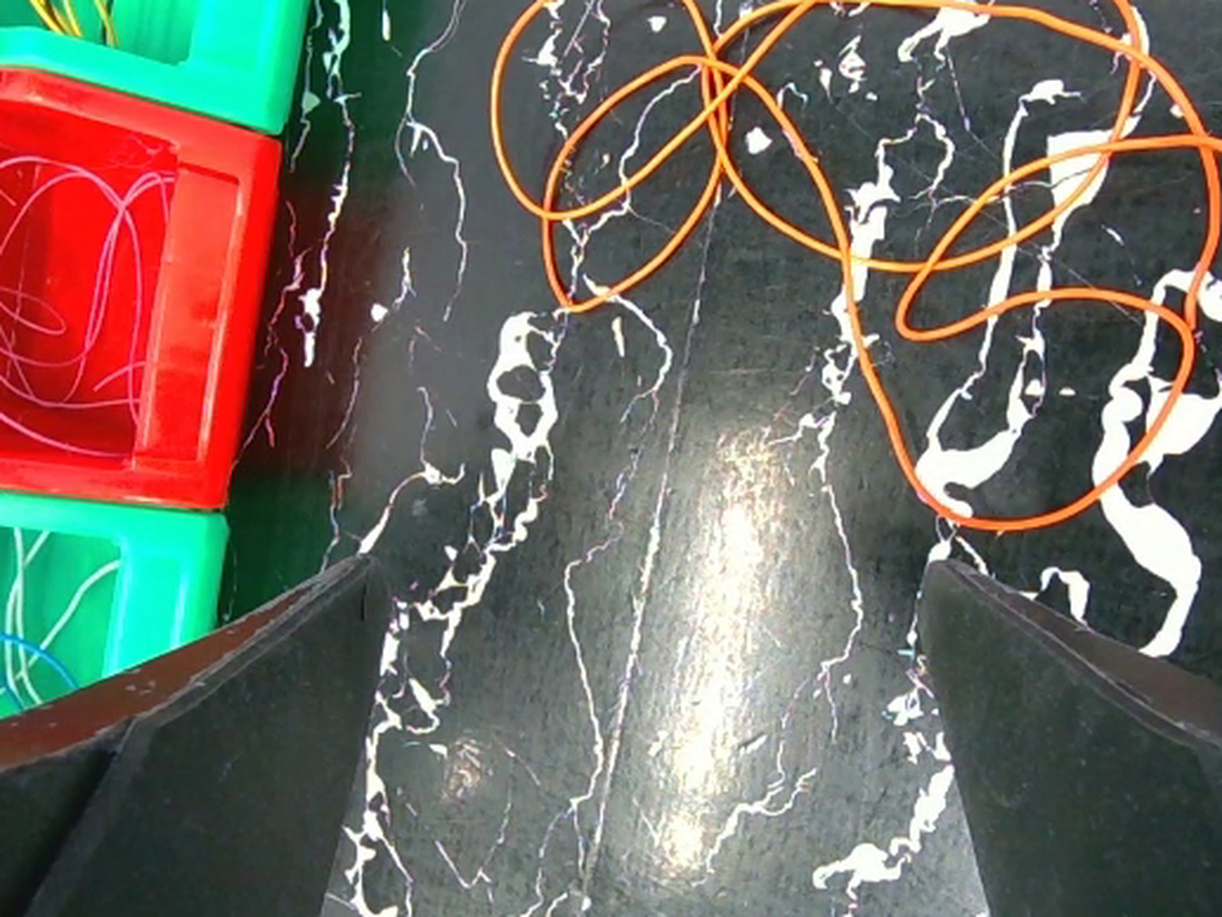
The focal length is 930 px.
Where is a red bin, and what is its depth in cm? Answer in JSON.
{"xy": [81, 225], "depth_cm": 36.8}
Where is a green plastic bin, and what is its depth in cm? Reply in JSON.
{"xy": [209, 12], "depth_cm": 27.4}
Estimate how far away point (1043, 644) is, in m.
0.103
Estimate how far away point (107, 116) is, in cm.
26.8
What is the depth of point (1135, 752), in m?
0.082
